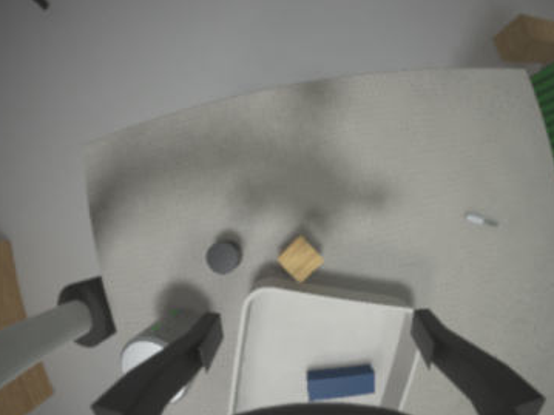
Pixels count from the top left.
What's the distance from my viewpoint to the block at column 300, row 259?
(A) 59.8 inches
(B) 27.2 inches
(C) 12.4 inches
C
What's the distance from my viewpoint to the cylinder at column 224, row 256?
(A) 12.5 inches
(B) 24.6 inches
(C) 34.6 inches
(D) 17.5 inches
A
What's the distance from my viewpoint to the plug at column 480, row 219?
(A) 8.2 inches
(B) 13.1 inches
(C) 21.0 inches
B
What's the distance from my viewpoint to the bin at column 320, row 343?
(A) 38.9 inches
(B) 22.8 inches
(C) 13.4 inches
C
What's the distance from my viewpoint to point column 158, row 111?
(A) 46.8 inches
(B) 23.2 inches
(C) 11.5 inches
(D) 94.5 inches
A
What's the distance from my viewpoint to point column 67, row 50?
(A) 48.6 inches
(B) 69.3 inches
A
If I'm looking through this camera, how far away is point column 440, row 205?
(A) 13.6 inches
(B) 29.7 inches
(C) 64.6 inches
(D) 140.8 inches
A
